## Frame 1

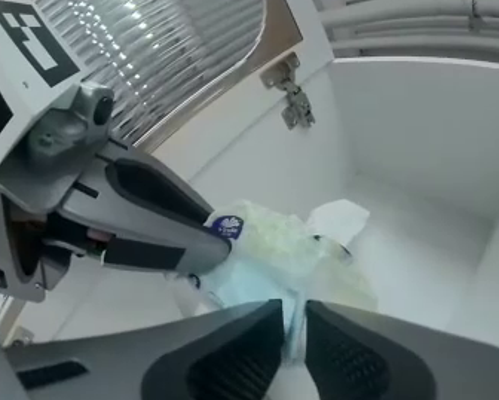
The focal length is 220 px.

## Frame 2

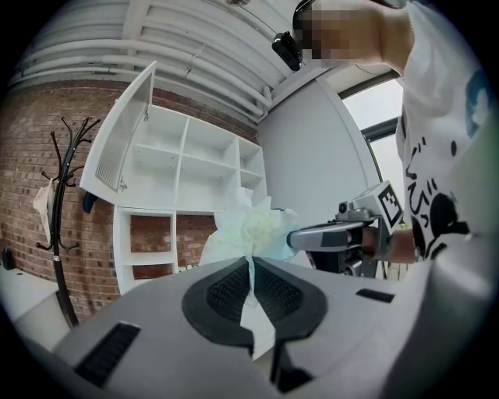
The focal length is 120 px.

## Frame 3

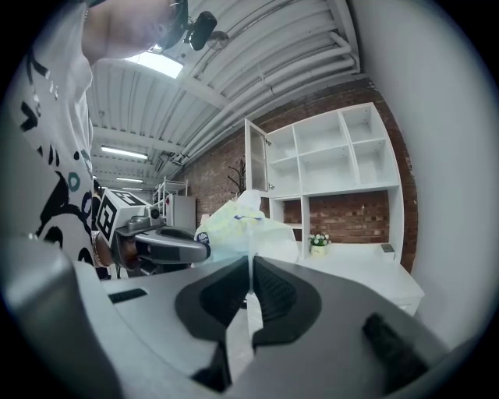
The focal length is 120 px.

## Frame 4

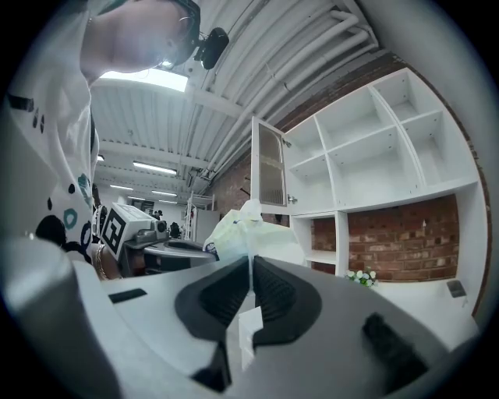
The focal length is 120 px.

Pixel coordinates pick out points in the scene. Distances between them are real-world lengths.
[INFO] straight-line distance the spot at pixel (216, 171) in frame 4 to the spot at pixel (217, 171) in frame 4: 2.2cm
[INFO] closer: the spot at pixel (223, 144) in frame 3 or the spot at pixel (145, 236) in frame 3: the spot at pixel (145, 236) in frame 3
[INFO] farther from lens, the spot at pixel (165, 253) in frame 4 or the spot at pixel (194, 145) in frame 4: the spot at pixel (194, 145) in frame 4
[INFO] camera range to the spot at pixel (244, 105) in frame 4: 154.5cm
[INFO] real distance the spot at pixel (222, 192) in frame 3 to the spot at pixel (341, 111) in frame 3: 195.8cm
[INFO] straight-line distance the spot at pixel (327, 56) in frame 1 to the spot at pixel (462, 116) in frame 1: 20.3cm
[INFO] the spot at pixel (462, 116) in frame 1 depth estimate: 17.5cm
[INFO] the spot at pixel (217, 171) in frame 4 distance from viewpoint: 291.5cm
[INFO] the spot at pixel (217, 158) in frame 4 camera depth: 239.8cm
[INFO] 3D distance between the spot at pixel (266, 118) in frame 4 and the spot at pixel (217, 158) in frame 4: 137.6cm
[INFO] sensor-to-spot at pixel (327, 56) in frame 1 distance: 27.9cm
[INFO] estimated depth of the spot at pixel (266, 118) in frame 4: 141.9cm
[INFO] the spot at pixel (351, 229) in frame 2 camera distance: 12.4cm
